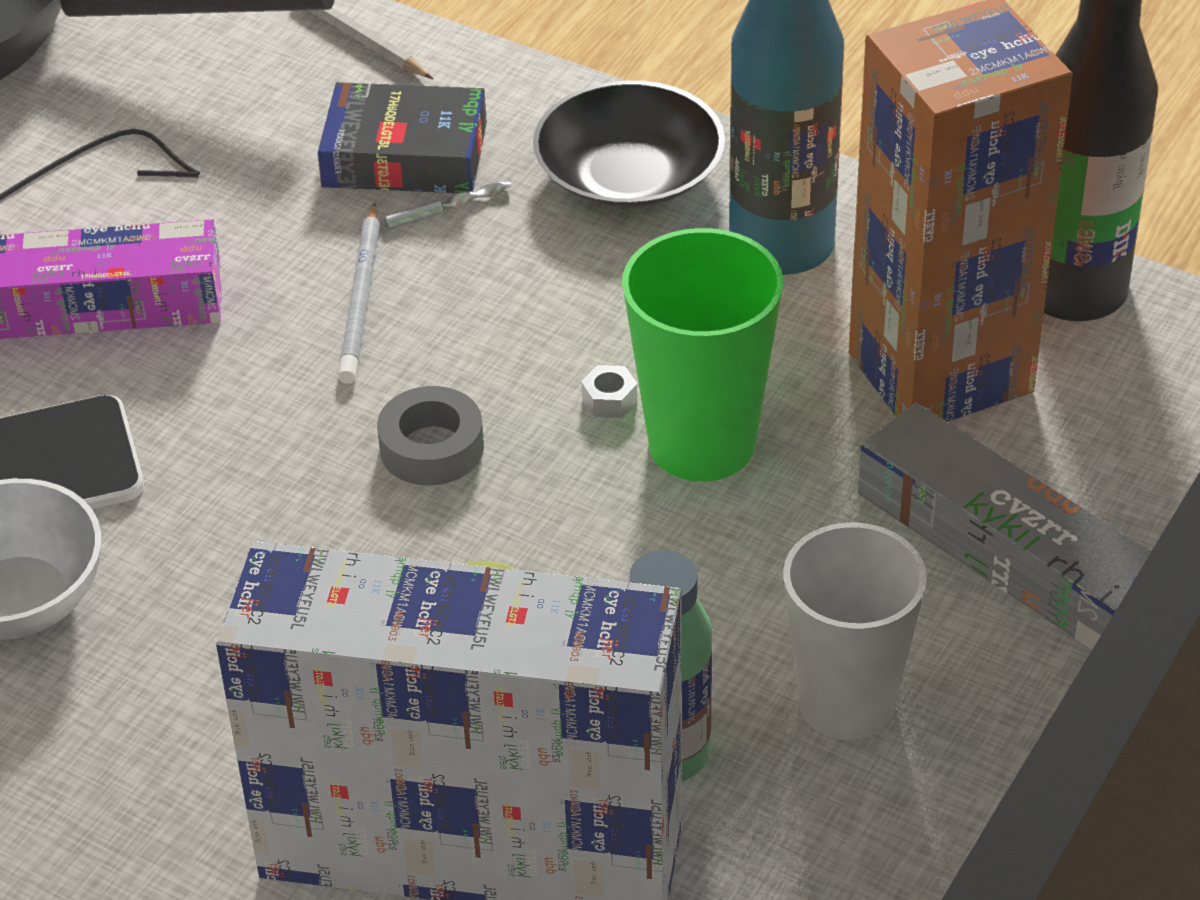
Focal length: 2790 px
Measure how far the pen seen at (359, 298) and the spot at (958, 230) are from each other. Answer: 1 ft
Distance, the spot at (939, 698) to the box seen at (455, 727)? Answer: 1 ft
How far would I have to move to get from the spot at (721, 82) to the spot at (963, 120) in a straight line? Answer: 6 ft
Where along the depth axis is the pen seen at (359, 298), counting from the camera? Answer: 5 ft
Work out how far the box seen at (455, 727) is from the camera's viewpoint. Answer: 4 ft
